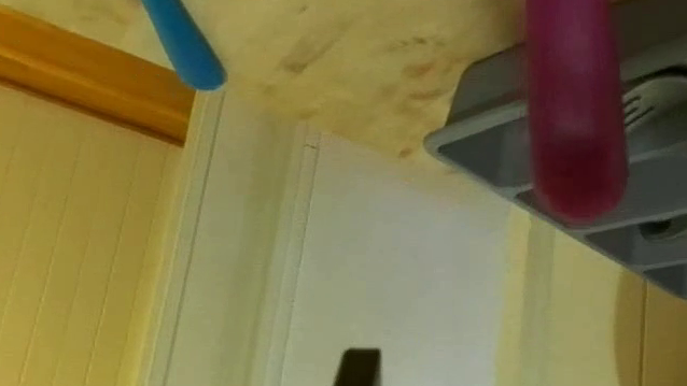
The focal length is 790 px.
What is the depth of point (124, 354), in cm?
257.0
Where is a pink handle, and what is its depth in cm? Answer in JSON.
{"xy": [571, 45], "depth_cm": 16.8}
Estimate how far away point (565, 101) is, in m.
0.170
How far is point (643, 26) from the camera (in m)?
0.296
